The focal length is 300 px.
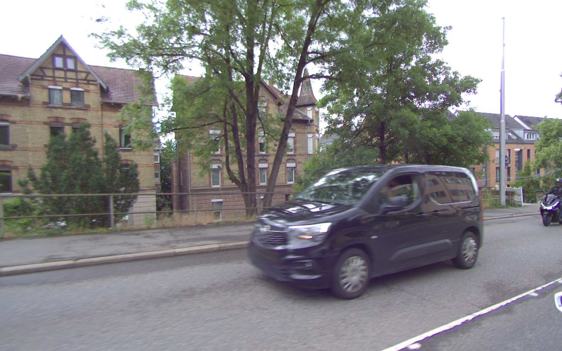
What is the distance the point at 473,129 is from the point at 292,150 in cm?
1804

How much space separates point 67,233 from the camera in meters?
6.61

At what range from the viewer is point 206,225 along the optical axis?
8050mm

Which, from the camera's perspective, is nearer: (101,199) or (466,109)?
(101,199)

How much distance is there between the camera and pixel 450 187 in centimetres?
583

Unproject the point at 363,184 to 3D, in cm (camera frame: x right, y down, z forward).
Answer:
(145, 15, 516)

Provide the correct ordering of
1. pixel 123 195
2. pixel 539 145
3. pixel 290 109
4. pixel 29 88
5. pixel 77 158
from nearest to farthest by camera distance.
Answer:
1. pixel 77 158
2. pixel 123 195
3. pixel 290 109
4. pixel 29 88
5. pixel 539 145

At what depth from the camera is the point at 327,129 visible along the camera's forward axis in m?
19.8

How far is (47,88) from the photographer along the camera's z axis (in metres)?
23.2

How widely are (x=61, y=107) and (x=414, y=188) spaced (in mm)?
27324

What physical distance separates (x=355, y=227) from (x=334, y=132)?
16317mm

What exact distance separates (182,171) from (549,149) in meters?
35.4

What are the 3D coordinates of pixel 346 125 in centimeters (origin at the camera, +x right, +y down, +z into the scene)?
(475, -350, 2139)

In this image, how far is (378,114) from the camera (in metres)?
17.4

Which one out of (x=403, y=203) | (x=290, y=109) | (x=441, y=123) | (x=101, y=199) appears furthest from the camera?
(x=441, y=123)

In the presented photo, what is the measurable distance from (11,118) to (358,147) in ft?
82.6

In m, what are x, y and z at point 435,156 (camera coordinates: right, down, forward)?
(9.66, -1.16, 18.52)

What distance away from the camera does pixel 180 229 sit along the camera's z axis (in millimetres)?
7512

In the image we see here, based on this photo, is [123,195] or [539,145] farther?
[539,145]

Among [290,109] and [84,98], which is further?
[84,98]

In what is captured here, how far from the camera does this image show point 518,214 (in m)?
13.4

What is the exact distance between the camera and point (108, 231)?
6.98 metres

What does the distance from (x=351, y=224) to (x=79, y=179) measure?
6.78m
